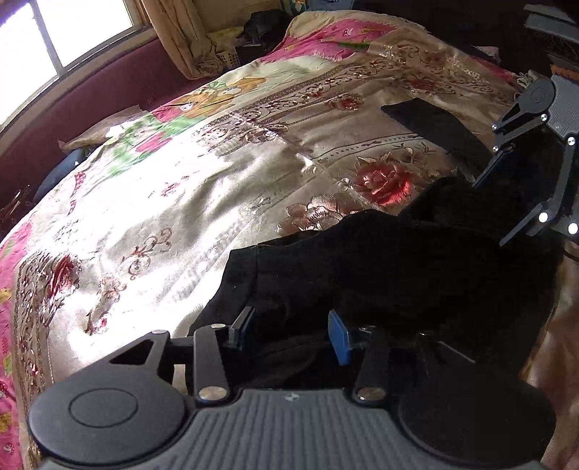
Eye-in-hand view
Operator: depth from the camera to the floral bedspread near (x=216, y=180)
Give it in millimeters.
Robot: 413 millimeters
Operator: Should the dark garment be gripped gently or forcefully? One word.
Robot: Gently
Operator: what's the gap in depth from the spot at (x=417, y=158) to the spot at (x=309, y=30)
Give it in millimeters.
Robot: 550 millimeters
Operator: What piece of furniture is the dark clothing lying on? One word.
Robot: Bed
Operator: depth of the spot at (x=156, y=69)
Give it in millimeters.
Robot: 1321 millimeters
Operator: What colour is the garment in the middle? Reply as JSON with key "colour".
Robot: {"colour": "black"}
